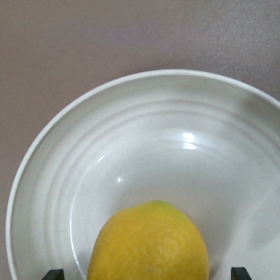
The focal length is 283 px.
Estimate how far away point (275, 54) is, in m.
0.169
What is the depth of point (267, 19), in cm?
16.7
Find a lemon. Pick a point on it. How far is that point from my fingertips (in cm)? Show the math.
Where the fingertips would meet: at (148, 272), depth ≈ 16.4 cm
Lemon: at (148, 274), depth ≈ 12.9 cm
Ahead = object depth − fingertip depth = 12.9 − 16.4 = -3.5 cm
Right of the fingertips ≈ 0.2 cm
Down from the fingertips ≈ -1.2 cm
Distance = √(ahead² + right² + down²) = √((-3.5)² + 0.2² + (-1.2)²) = 3.7 cm
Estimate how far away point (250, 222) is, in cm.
17.3
